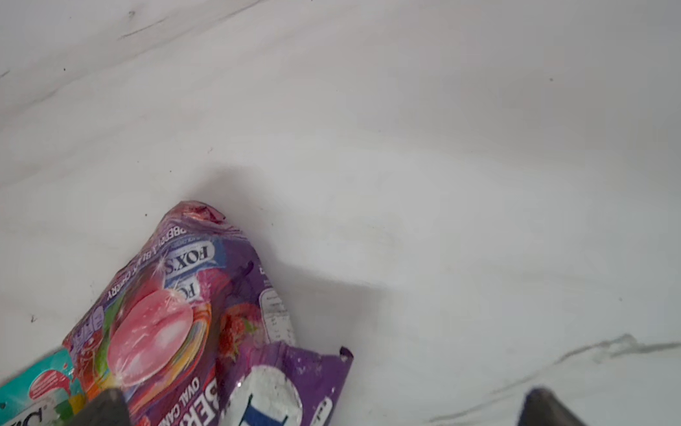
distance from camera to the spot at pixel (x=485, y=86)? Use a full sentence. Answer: From the lens, the spot at pixel (x=485, y=86) is about 219 millimeters away.
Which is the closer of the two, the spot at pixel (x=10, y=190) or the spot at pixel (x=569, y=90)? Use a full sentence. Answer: Comparing the spot at pixel (x=10, y=190) with the spot at pixel (x=569, y=90), the nearer to the camera is the spot at pixel (x=569, y=90).
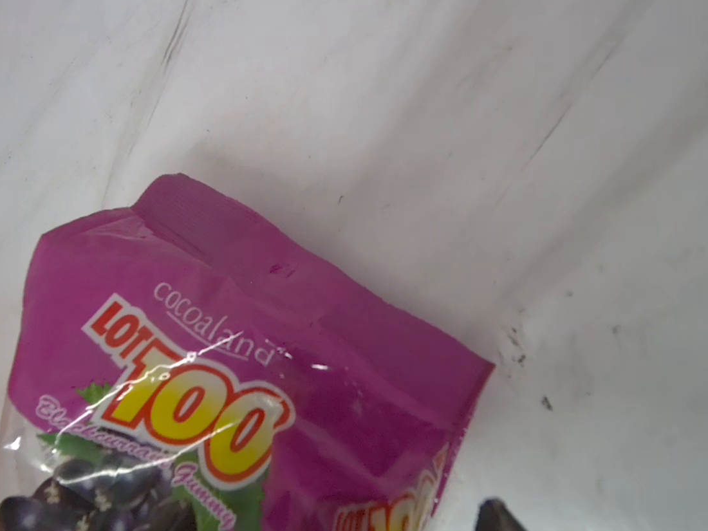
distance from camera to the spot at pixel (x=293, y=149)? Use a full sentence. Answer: From the lens, the spot at pixel (x=293, y=149) is about 164 millimeters away.
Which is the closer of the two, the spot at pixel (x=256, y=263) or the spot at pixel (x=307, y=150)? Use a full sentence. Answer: Comparing the spot at pixel (x=256, y=263) with the spot at pixel (x=307, y=150), the nearer to the camera is the spot at pixel (x=256, y=263).
